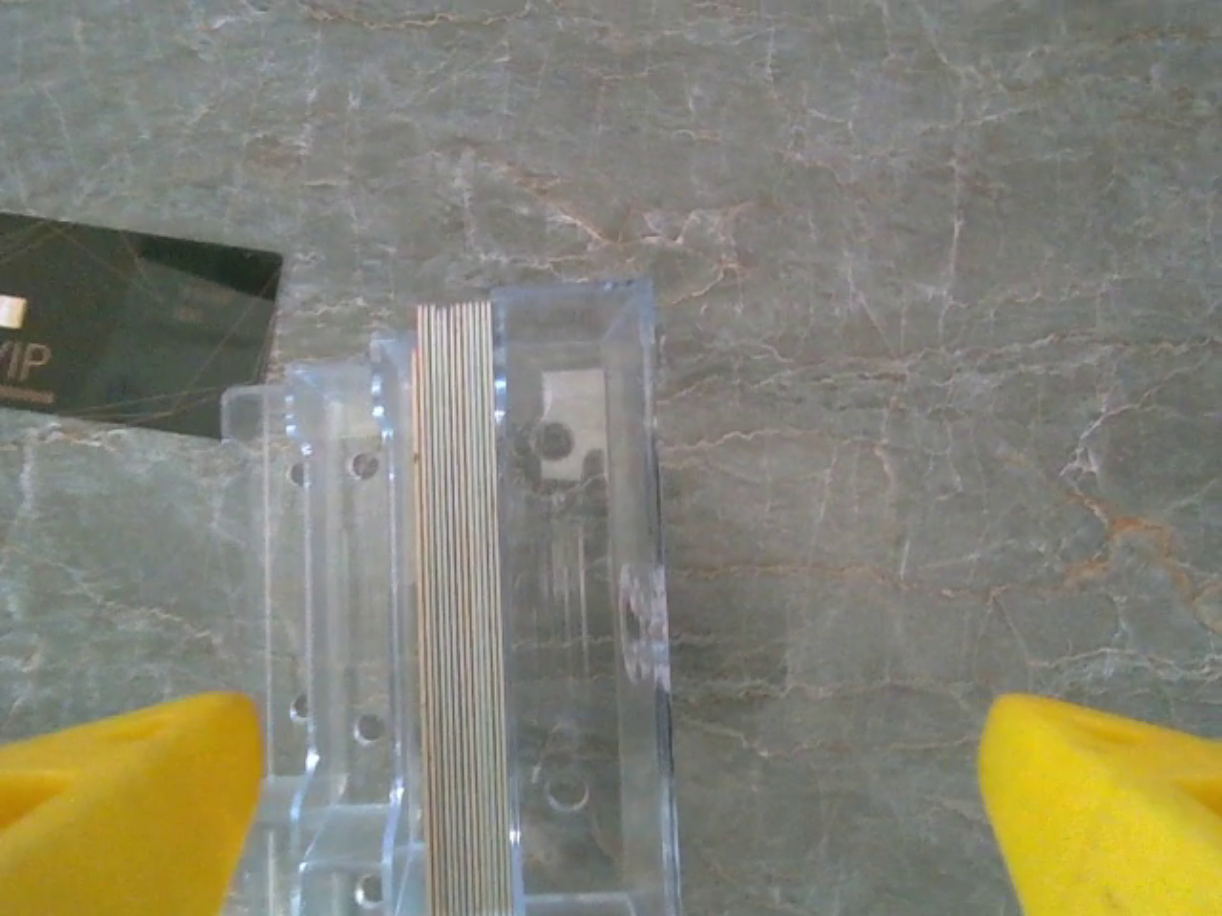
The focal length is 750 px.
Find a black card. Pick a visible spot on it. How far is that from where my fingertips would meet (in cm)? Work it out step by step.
Where the fingertips would meet: pixel (621, 732), depth ≈ 9.3 cm
Black card: pixel (128, 329), depth ≈ 20.5 cm
Forward = object depth - fingertip depth = 20.5 - 9.3 = 11.2 cm
Right of the fingertips ≈ -13.6 cm
Down from the fingertips ≈ -6.9 cm
Distance = √(forward² + right² + down²) = √(11.2² + (-13.6)² + (-6.9)²) = 18.9 cm
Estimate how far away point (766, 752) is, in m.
0.20
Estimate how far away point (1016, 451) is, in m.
0.20
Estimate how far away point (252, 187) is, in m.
0.21
